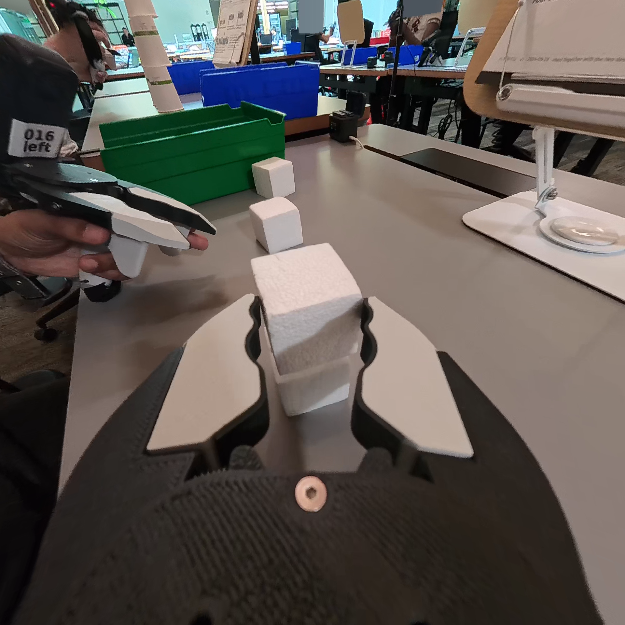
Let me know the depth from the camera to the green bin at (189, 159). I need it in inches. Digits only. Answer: 15.9
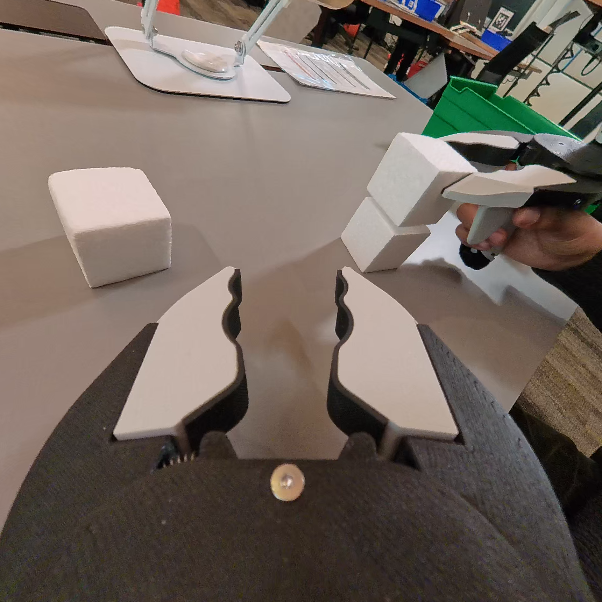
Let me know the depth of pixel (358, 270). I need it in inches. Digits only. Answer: 10.5
